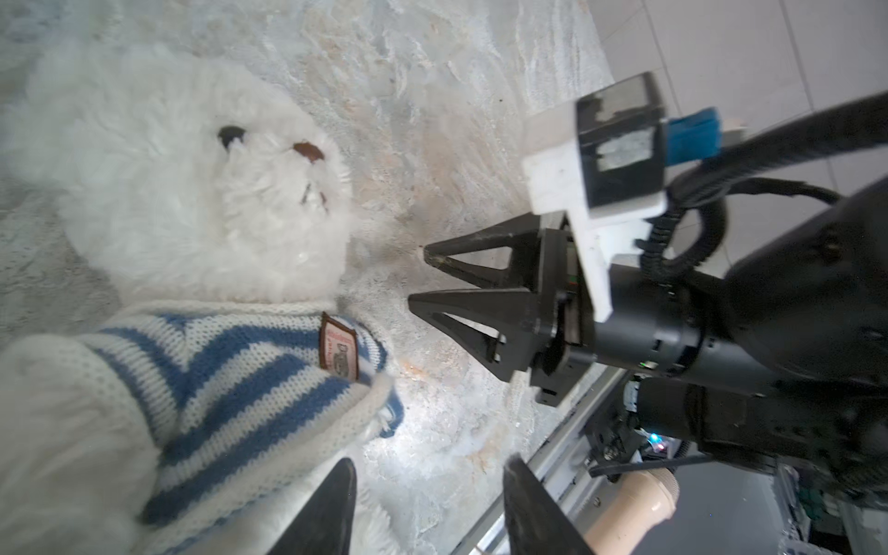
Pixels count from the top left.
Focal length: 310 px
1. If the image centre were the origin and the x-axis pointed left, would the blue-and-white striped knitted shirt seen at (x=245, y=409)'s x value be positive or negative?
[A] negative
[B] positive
B
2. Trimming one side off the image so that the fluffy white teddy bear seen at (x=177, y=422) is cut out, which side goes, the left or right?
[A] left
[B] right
A
